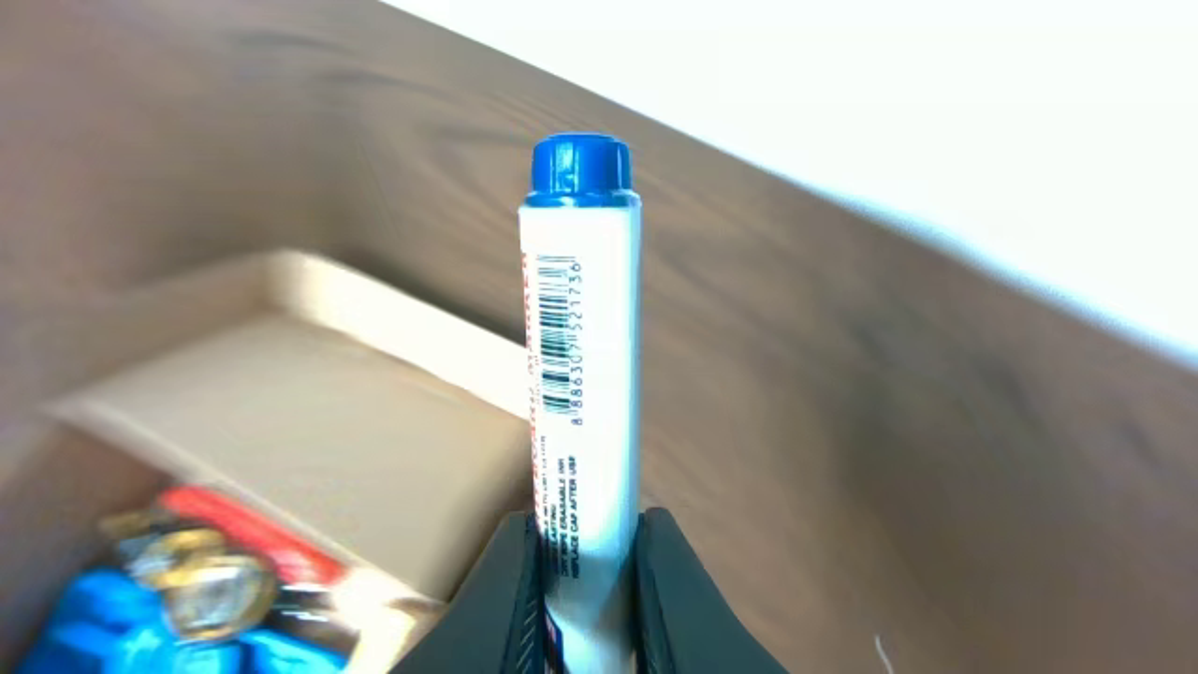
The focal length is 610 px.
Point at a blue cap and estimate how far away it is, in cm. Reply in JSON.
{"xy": [581, 167], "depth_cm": 6.7}
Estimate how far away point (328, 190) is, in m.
0.44
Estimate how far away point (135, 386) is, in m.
0.27
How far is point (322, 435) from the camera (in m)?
0.29
